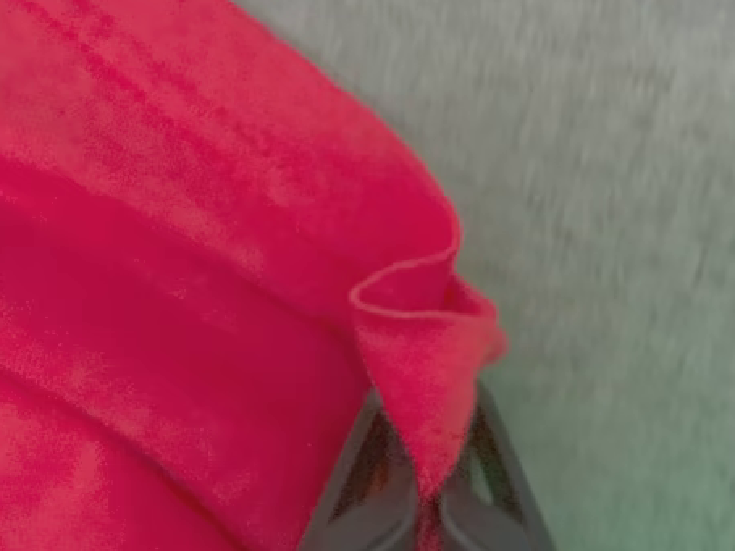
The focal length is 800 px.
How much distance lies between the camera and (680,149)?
0.368ft

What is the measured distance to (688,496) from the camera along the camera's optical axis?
10.9cm

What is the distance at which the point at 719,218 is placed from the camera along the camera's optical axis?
0.111 meters

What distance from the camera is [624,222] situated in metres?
0.112

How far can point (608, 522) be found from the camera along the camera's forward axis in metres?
0.109

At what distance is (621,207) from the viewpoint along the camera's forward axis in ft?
0.368

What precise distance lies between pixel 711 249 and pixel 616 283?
15mm

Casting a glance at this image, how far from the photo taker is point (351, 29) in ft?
0.383

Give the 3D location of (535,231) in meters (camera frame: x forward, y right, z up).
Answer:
(0.113, 0.024, 0.006)

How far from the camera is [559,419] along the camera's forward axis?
11.0 cm

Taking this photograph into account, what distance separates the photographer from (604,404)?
0.110 meters

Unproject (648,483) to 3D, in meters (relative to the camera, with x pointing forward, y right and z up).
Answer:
(0.109, 0.039, -0.029)

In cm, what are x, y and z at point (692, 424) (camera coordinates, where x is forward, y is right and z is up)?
(10.9, 4.5, -2.1)
